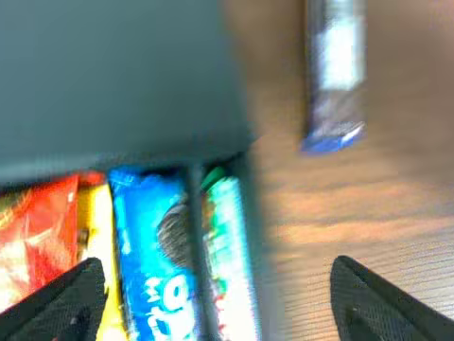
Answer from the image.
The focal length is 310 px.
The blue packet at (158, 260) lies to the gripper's left.
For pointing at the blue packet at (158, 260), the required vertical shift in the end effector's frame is down.
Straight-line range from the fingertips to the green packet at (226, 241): 9cm.
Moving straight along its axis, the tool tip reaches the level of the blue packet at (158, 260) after 6cm.
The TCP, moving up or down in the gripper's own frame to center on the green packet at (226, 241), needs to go 5cm down.
